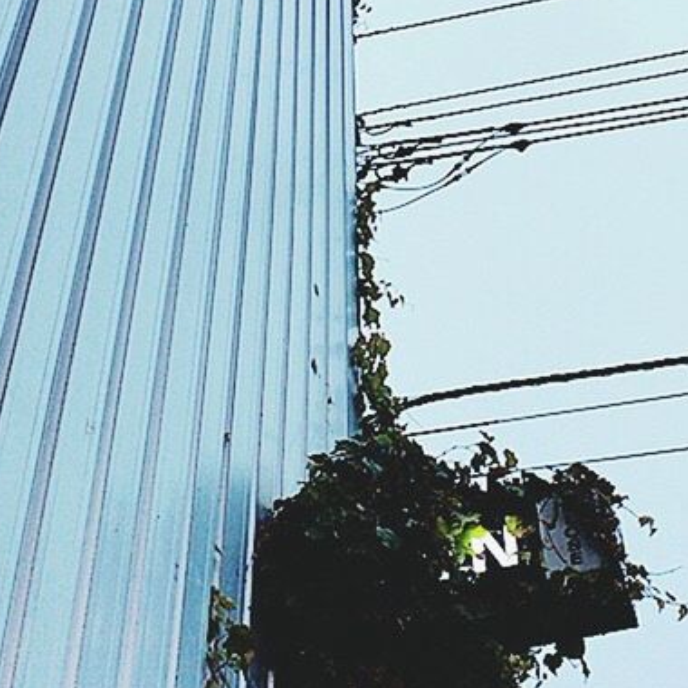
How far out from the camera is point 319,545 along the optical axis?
11.0ft

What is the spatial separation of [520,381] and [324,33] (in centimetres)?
168

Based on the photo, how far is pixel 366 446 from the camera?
12.2ft

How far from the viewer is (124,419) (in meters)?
2.80

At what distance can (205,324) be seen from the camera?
11.2 feet

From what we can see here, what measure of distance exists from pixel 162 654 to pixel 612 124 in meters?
4.76

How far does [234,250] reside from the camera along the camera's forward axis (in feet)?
12.4

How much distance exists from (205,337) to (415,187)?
3.16 meters

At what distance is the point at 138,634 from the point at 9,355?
26.2 inches

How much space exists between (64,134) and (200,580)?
3.46 ft

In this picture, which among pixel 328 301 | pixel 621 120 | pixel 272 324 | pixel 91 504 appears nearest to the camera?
pixel 91 504

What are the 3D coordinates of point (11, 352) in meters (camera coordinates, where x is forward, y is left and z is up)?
(2.40, 0.59, -0.01)

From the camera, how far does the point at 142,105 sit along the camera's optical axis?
3.26 m

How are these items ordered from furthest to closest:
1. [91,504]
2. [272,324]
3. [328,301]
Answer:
[328,301] > [272,324] > [91,504]

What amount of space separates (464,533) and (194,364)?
0.79 m

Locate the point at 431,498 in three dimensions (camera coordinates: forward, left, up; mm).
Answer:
(3473, -227, -398)

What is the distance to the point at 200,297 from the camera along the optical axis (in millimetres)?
3395

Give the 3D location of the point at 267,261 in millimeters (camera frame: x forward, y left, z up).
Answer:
(4098, 234, 251)

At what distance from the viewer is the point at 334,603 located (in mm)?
3343

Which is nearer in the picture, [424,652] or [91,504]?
[91,504]

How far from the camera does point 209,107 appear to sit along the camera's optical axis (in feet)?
12.4

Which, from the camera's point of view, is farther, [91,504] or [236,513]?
[236,513]

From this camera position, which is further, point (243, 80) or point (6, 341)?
point (243, 80)
